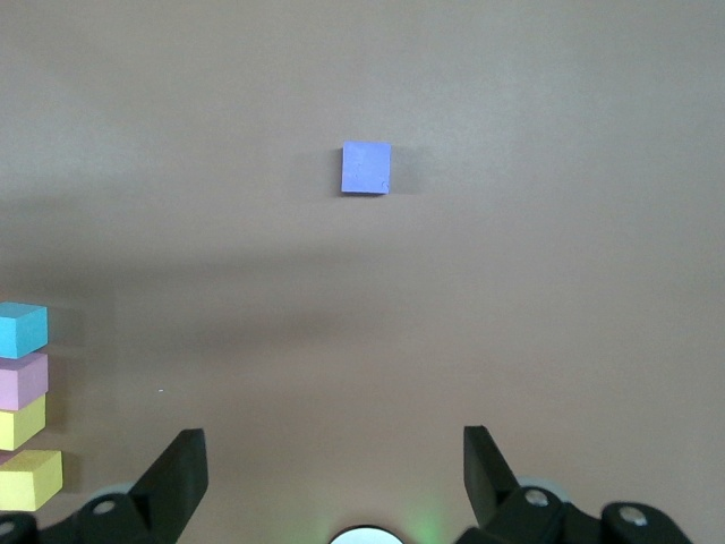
[request] Along the viewing direction, how far away is the purple cube seen at 365,169? Don't guess: give "None" if it isn't shown.
[reply] approximately 55.0 cm
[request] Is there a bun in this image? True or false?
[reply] false
[request] The spot at pixel 198,309 from the spot at pixel 625,248, distance?
[reply] approximately 62.6 cm
